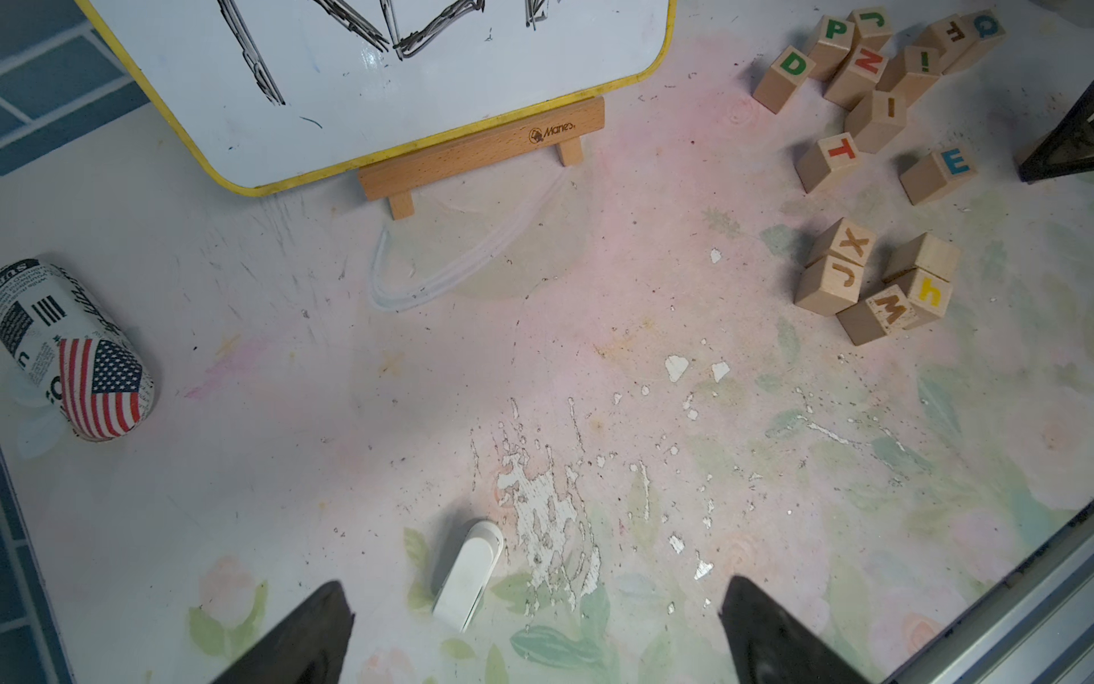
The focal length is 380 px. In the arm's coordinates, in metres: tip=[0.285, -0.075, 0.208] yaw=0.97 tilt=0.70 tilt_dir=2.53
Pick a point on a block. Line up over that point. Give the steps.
Block: pixel (788, 72)
Spot straight below the gripper: (533, 503)
Offset right in the image ≈ 0.219 m
Offset up in the image ≈ 0.331 m
Image right, in the arm's axes = (cos(yaw), sin(yaw)) = (cos(0.97), sin(0.97)) = (0.565, 0.825)
Image up, in the arm's axes = (-sin(yaw), cos(yaw)) = (-0.825, 0.565)
Move = offset right · image right + offset up · image up = 0.219 · (0.565, 0.825) + 0.331 · (-0.825, 0.565) = (-0.149, 0.368) m
Target = tip + move = (0.285, -0.075) + (-0.149, 0.368) = (0.136, 0.293) m
Distance to move = √((-0.149)² + 0.368²) = 0.397 m
Lined up before moving (within 0.02 m)? 0.397 ≥ 0.02, so no
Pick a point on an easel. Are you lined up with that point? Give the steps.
Easel: pixel (389, 179)
Spot straight below the gripper: (533, 503)
Offset right in the image ≈ -0.105 m
Offset up in the image ≈ 0.217 m
Image right, in the arm's axes = (cos(yaw), sin(yaw)) = (cos(0.97), sin(0.97)) = (0.565, 0.825)
Image up, in the arm's axes = (-sin(yaw), cos(yaw)) = (-0.825, 0.565)
Move = offset right · image right + offset up · image up = -0.105 · (0.565, 0.825) + 0.217 · (-0.825, 0.565) = (-0.238, 0.036) m
Target = tip + move = (0.285, -0.075) + (-0.238, 0.036) = (0.047, -0.039) m
Distance to move = √((-0.238)² + 0.036²) = 0.241 m
Lined up (within 0.02 m)? 0.241 ≥ 0.02, so no
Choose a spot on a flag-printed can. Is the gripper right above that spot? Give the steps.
Flag-printed can: pixel (85, 364)
Spot straight below the gripper: (533, 503)
Offset right in the image ≈ -0.319 m
Offset up in the image ≈ 0.094 m
Image right, in the arm's axes = (cos(yaw), sin(yaw)) = (cos(0.97), sin(0.97)) = (0.565, 0.825)
Image up, in the arm's axes = (-sin(yaw), cos(yaw)) = (-0.825, 0.565)
Move = offset right · image right + offset up · image up = -0.319 · (0.565, 0.825) + 0.094 · (-0.825, 0.565) = (-0.258, -0.210) m
Target = tip + move = (0.285, -0.075) + (-0.258, -0.210) = (0.027, -0.285) m
Distance to move = √((-0.258)² + (-0.210)²) = 0.333 m
Lined up (within 0.02 m)? 0.333 ≥ 0.02, so no
